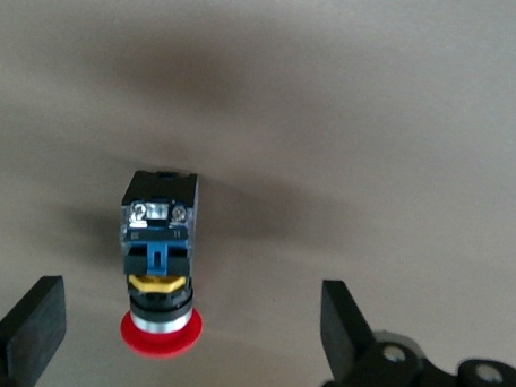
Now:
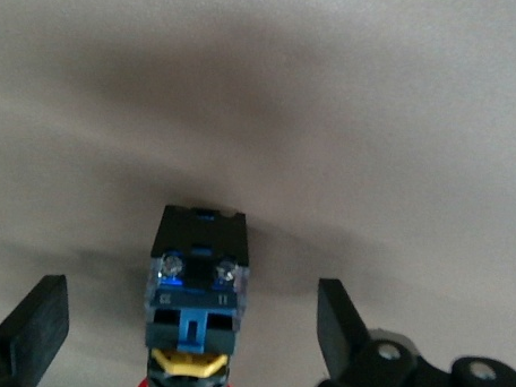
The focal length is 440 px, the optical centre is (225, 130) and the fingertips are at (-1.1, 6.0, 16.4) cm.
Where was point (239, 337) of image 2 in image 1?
[193, 263]
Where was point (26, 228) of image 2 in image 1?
[31, 196]
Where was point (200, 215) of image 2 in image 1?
[162, 176]
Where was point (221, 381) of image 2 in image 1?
[184, 299]
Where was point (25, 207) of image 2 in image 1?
[29, 180]
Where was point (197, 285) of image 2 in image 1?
[158, 225]
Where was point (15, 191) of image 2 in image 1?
[20, 168]
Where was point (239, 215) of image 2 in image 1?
[192, 175]
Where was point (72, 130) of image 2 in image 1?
[64, 116]
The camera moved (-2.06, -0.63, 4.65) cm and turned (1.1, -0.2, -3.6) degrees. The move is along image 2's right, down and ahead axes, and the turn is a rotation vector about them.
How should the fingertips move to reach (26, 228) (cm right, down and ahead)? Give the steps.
In image 1: (31, 196)
Lens distortion: small
With the camera's turn undone = (31, 196) rotated by (-1.1, 0.2, 3.6) degrees = (28, 192)
Parallax in y = 192 - 228 = -36 px
Pixels from centre = 192 - 130 = 62 px
Depth = (focal length × move down - pixels from centre × move ahead) / parallax = (440 × (-0.63) - 62 × 4.65) / (-36) = (-277.2 - 288.3) / (-36) = -565.5 / (-36) = 15.7 cm
Right of the camera = (x - centre x) × depth / focal length = (26 - 225) × 15.7 / 440 = -7.1 cm
Down from the camera = (y - centre y) × depth / focal length = (228 - 130) × 15.7 / 440 = 3.5 cm
Offset = (right, down, depth) - fingertips = (-7.1, 3.5, 15.7) - (-1.1, 6.0, 16.4) = (-6.0, -2.5, -0.7) cm
Is that point where the fingertips would close? no
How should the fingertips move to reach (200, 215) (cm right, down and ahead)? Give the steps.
In image 1: (162, 176)
Lens distortion: small
With the camera's turn undone = (162, 176) rotated by (-1.1, 0.2, 3.6) degrees = (160, 181)
Parallax in x = 160 - 200 = -40 px
Pixels from centre = 160 - 225 = -65 px
Depth = (focal length × move right - pixels from centre × move ahead) / parallax = (440 × (-2.06) - (-65) × 4.65) / (-40) = (-906.4 - (-302.25)) / (-40) = -604.15 / (-40) = 15.1 cm
Right of the camera = (x - centre x) × depth / focal length = (200 - 225) × 15.1 / 440 = -0.9 cm
Down from the camera = (y - centre y) × depth / focal length = (215 - 130) × 15.1 / 440 = 2.9 cm
Offset = (right, down, depth) - fingertips = (-0.9, 2.9, 15.1) - (-1.1, 6.0, 16.4) = (0.2, -3.1, -1.3) cm
Is that point where the fingertips would close? no
